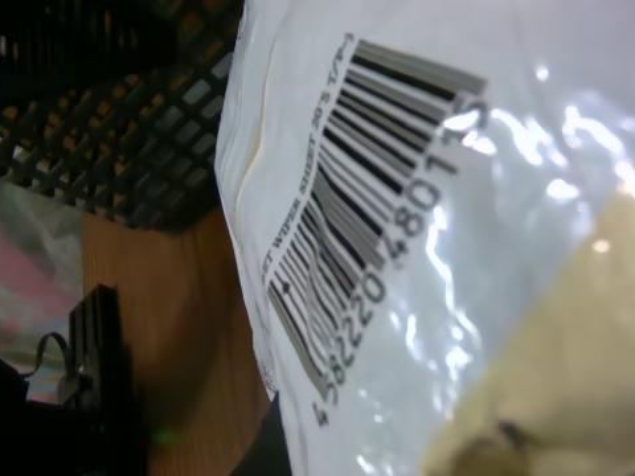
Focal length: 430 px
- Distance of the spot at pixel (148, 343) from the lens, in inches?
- It's about 18.4 in away.
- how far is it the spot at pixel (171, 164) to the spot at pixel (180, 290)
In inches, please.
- Approximately 5.4 in.
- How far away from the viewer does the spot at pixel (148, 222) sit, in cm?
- 48.7 cm from the camera.
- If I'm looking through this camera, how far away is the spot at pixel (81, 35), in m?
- It's 0.144 m away.
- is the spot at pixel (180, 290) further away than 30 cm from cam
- yes
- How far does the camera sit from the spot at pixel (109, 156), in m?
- About 0.407 m.
